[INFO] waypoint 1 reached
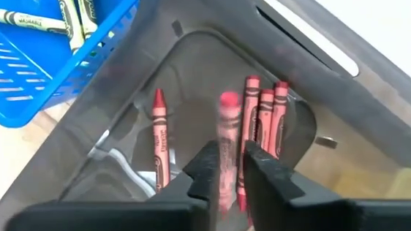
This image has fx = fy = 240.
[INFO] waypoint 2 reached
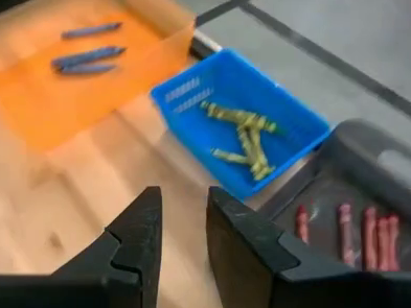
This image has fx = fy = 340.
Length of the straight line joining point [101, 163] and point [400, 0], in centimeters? ~217.7 centimetres
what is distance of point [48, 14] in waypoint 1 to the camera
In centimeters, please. Roughly 16.1 centimetres.
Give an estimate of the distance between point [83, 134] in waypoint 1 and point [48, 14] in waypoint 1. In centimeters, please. About 8.4 centimetres, straight-line.
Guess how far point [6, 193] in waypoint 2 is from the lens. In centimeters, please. 34.2 centimetres or so.
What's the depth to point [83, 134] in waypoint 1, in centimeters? About 16.0 centimetres from the camera.
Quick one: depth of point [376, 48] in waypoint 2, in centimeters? Close to 176.8 centimetres.
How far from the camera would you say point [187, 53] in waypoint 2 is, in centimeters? Estimated at 46.7 centimetres.
